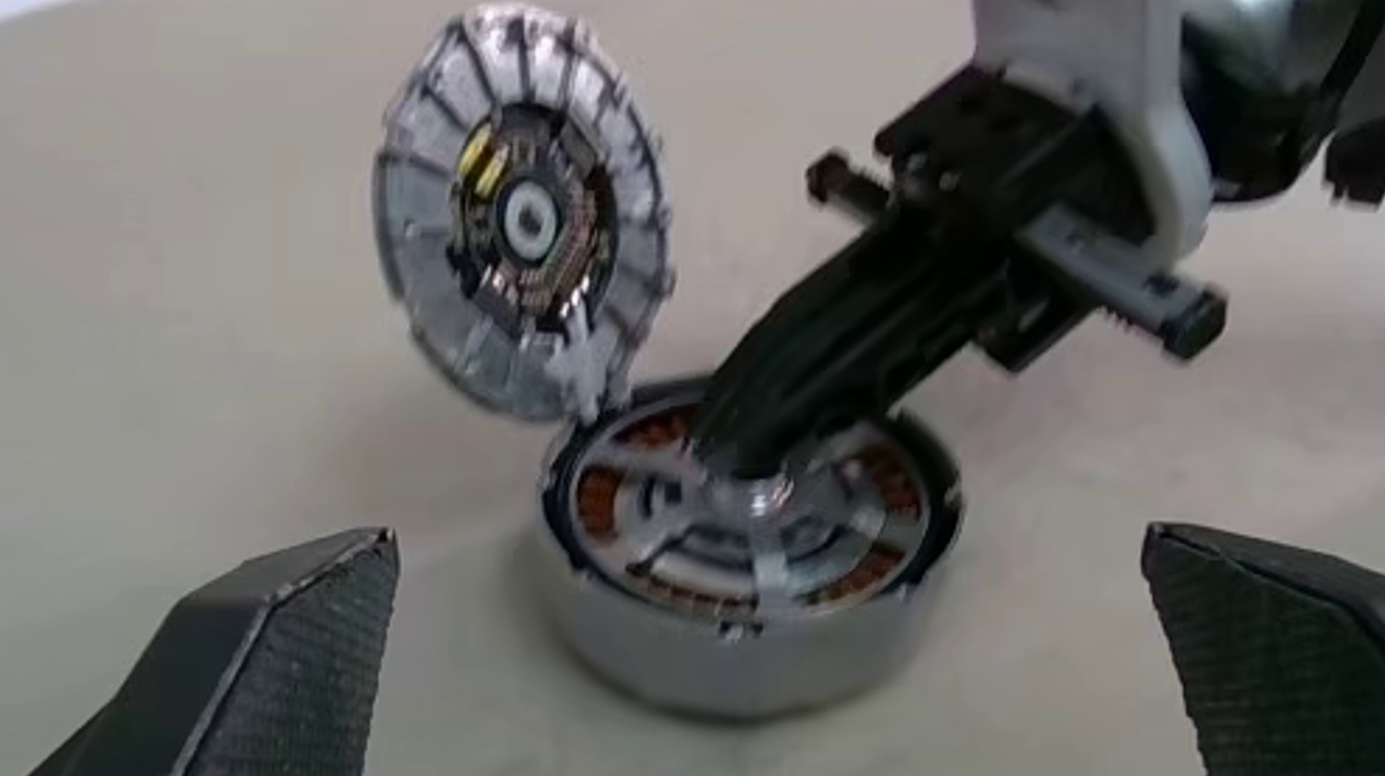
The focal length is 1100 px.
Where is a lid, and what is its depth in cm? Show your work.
Position in the image: (520, 194)
Opposite edges: (512, 5), (530, 419)
Apparent size = √((530 - 512)² + (419 - 5)²) = 414 px
Actual size ≈ 8.7 cm
Distance = focal length × actual size / apparent size = 1100 × 8.7 / 414 = 23.1 cm
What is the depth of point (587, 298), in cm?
25.0
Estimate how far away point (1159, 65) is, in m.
0.20
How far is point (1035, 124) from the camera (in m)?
0.21
